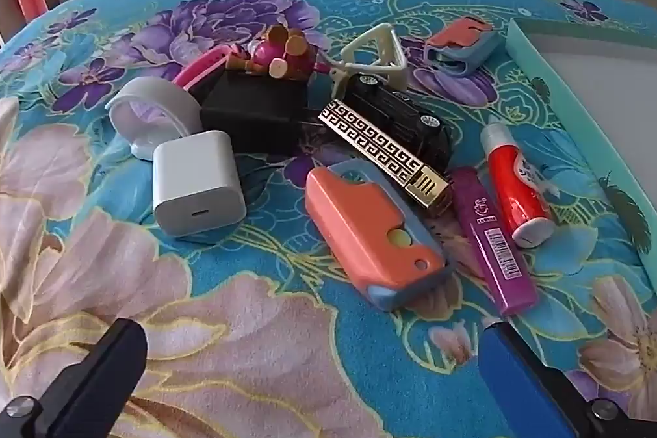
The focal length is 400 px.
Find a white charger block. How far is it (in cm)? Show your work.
Pixel: (199, 194)
Endpoints: (152, 193), (237, 173)
Span in the image = sqrt((237 - 152)**2 + (193 - 173)**2) = 87 px
True span ~ 4.1 cm
Depth = focal length * true span / span in the image = 400 * 4.1 / 87 = 18.9 cm
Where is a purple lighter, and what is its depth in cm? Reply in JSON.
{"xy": [513, 291], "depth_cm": 14.9}
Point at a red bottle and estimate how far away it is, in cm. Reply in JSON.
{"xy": [524, 208], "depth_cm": 16.2}
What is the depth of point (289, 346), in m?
0.149
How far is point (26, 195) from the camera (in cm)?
20.8
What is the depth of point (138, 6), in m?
0.383
